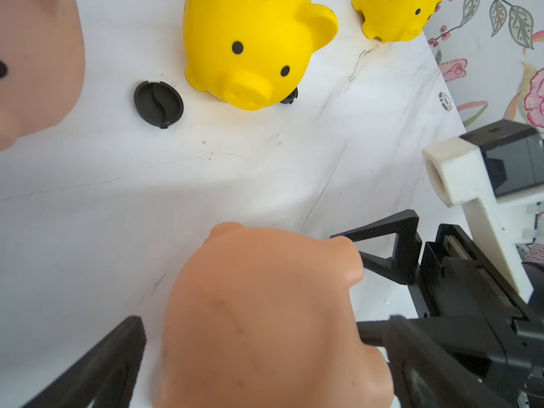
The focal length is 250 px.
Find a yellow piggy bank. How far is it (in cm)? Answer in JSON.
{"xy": [255, 25], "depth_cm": 15.5}
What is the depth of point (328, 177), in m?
0.280
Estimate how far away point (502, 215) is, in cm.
12.9
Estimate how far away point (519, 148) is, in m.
0.118
